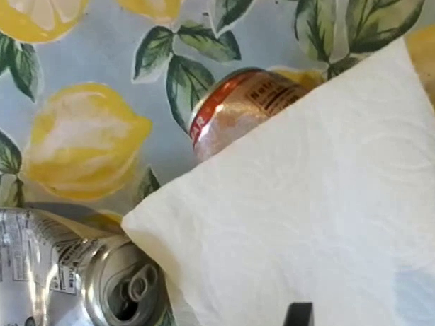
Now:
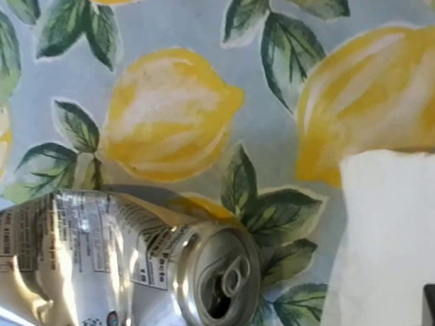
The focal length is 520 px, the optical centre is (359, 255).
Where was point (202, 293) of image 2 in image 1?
[110, 298]
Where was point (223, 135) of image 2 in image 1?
[134, 159]
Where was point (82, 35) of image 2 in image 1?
[6, 69]
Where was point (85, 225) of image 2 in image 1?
[6, 238]
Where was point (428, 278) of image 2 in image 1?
[289, 279]
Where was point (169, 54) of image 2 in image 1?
[86, 87]
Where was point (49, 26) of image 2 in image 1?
out of view
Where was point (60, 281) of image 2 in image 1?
out of view
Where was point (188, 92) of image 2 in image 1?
[103, 120]
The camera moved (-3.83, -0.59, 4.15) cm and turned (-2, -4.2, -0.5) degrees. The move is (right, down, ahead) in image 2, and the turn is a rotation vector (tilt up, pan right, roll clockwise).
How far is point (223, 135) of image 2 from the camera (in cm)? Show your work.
Same point in image 1: (134, 159)
Lens distortion: small
Without the rotation = (134, 159) rotated by (2, 4.2, 0.5) degrees = (177, 141)
Parallax in x = 177 - 223 = -46 px
Pixels from centre = 177 - 359 = -182 px
Depth = (focal length · move right - pixels from centre · move ahead) / parallax = (520 · (-3.83) - (-182) · 4.15) / (-46) = (-1991.6 - (-755.3)) / (-46) = -1236.3 / (-46) = 26.9 cm
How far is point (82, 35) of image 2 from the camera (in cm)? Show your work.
Same point in image 1: (6, 69)
Lens distortion: small
Without the rotation = (6, 69) rotated by (2, 4.2, 0.5) degrees = (57, 54)
Parallax in x = 57 - 82 = -25 px
Pixels from centre = 57 - 359 = -302 px
Depth = (focal length · move right - pixels from centre · move ahead) / parallax = (520 · (-3.83) - (-302) · 4.15) / (-25) = (-1991.6 - (-1253.3)) / (-25) = -738.3 / (-25) = 29.5 cm
